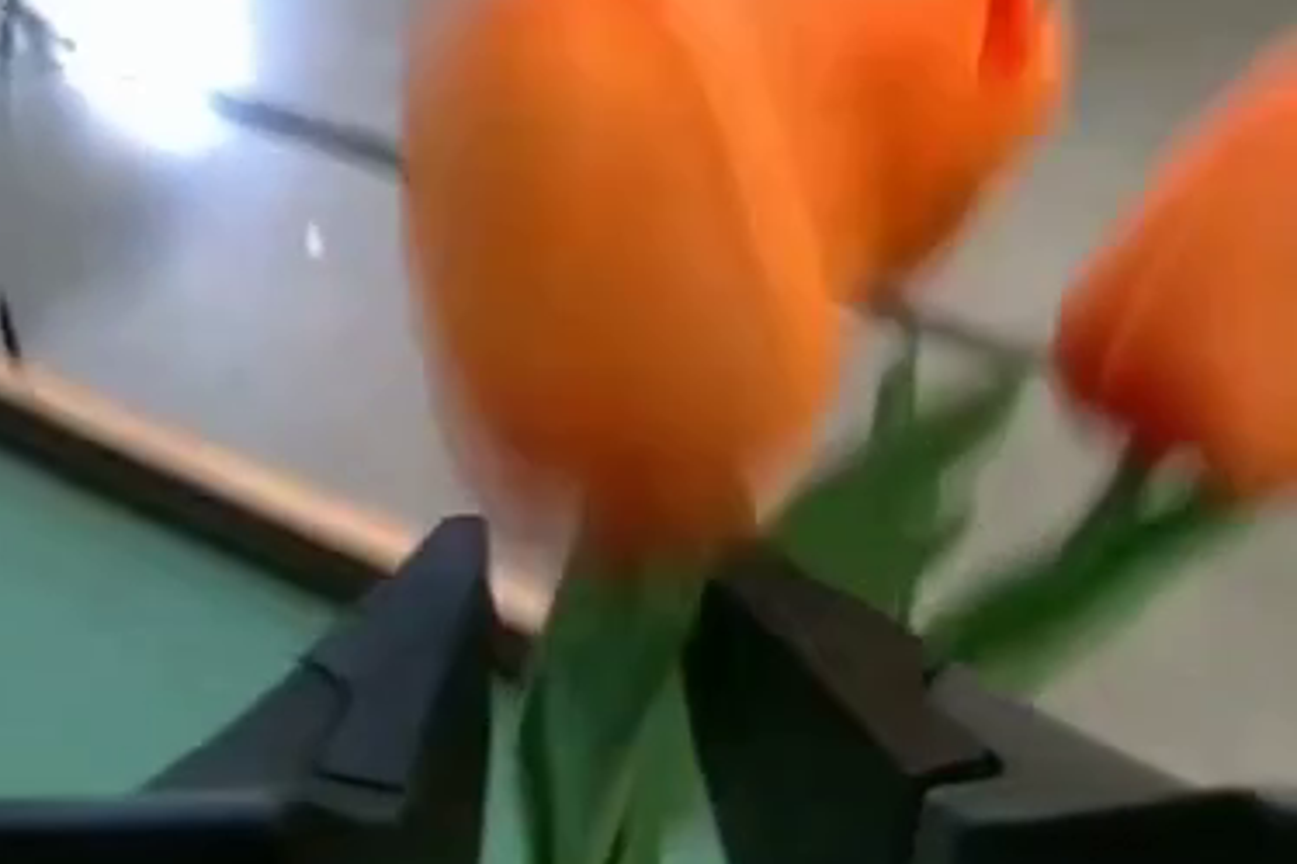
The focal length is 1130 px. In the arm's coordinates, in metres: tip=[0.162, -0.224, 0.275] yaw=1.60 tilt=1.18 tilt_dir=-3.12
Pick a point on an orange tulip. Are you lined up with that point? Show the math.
Orange tulip: at (1260, 324)
Where the gripper would land if lowered vertically: (610, 563)
Offset right in the image ≈ 0.066 m
Offset up in the image ≈ 0.017 m
Image right, in the arm's axes = (cos(yaw), sin(yaw)) = (cos(1.60), sin(1.60)) = (-0.029, 1.000)
Image up, in the arm's axes = (-sin(yaw), cos(yaw)) = (-1.000, -0.029)
Move = offset right · image right + offset up · image up = 0.066 · (-0.029, 1.000) + 0.017 · (-1.000, -0.029) = (-0.019, 0.066) m
New position = tip + move = (0.162, -0.224) + (-0.019, 0.066) = (0.143, -0.158) m
Length of the move = √((-0.019)² + 0.066²) = 0.069 m
Lined up (within 0.02 m)? 0.069 ≥ 0.02, so no
